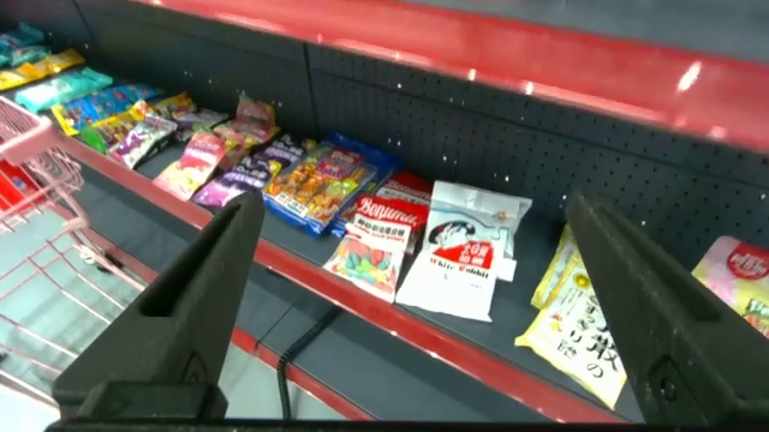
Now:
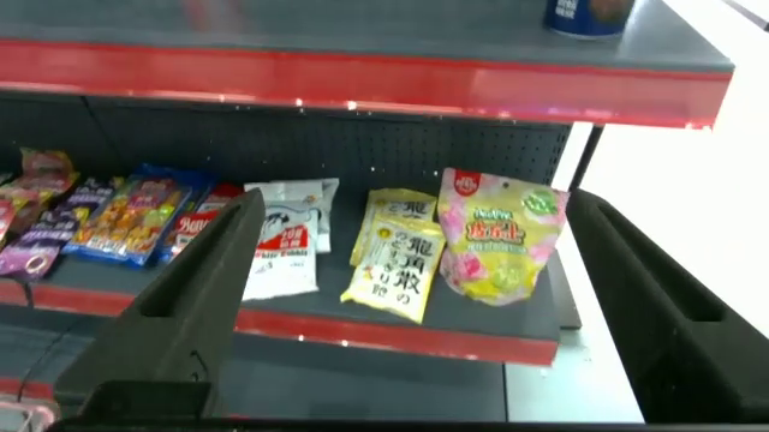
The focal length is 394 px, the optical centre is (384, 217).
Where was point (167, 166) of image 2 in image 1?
[356, 140]
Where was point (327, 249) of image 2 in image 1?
[509, 277]
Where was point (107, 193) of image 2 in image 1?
[298, 153]
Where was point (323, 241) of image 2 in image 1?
[507, 268]
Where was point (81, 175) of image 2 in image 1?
[280, 131]
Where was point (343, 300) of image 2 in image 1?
[517, 344]
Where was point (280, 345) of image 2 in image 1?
[404, 347]
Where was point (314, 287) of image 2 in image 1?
[487, 317]
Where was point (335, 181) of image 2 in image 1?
[529, 203]
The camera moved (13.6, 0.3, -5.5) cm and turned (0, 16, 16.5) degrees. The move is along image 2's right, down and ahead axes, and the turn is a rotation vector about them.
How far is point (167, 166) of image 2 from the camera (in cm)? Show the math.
In image 1: (356, 140)
Lens distortion: small
Without the rotation = (356, 140) rotated by (0, -16, -16.5) degrees = (219, 163)
Shift in x = 219 - 167 = 52 px
Pixels from centre = 219 - 384 = -165 px
Depth = (focal length × move right - pixels from centre × move ahead) / shift = (394 × 13.6 - (-165) × (-5.5)) / 52 = (5358.4 - 907.5) / 52 = 4450.9 / 52 = 85.6 cm
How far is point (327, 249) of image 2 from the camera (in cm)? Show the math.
In image 1: (509, 277)
Lens distortion: small
Without the rotation = (509, 277) rotated by (0, -16, -16.5) degrees = (408, 253)
Shift in x = 408 - 327 = 81 px
Pixels from centre = 408 - 384 = 24 px
Depth = (focal length × move right - pixels from centre × move ahead) / shift = (394 × 13.6 - 24 × (-5.5)) / 81 = (5358.4 - (-132)) / 81 = 5490.4 / 81 = 67.8 cm
